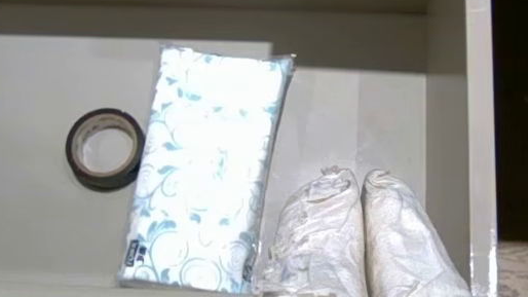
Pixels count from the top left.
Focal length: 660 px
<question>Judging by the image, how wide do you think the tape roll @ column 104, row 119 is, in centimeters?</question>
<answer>The width of the tape roll @ column 104, row 119 is 6.3 cm.</answer>
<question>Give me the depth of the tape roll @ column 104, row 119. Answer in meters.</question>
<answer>Looking through the camera, the tape roll @ column 104, row 119 is about 0.548 m away.</answer>
